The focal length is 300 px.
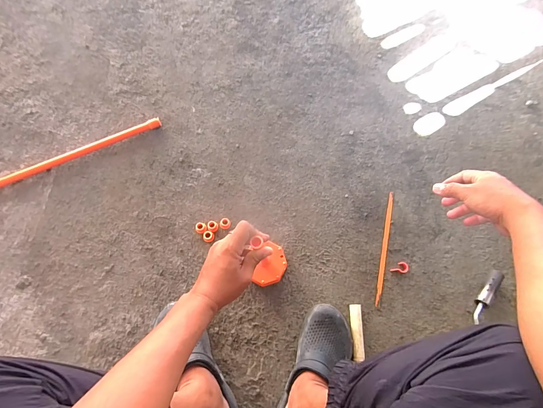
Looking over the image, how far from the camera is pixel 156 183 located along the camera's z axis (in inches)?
31.73

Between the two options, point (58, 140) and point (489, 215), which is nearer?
point (489, 215)

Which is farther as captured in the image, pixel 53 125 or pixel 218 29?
pixel 218 29

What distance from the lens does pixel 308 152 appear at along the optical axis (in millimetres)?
853

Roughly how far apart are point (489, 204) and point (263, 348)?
542 mm

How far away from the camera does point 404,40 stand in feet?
3.186

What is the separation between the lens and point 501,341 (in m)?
0.294

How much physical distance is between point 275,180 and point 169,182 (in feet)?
0.940

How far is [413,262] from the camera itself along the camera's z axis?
2.505ft

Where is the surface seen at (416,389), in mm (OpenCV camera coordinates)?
(156, 200, 323)

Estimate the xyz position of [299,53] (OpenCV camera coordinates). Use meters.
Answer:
(0.090, -0.476, 0.953)

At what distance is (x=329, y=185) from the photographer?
2.696 feet

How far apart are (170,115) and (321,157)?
1.484 feet

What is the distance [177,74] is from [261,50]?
275mm

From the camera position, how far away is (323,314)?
67.0 cm

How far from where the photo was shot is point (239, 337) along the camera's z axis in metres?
0.700

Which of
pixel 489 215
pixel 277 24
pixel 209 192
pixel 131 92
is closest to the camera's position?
pixel 489 215

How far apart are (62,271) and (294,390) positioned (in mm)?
607

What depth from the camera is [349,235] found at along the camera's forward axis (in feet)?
2.564

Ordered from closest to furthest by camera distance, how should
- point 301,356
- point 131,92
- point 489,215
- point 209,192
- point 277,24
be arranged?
point 489,215 → point 301,356 → point 209,192 → point 131,92 → point 277,24

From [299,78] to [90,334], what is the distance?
0.883 m

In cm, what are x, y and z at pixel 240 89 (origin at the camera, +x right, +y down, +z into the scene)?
(-9.3, -34.6, 90.5)
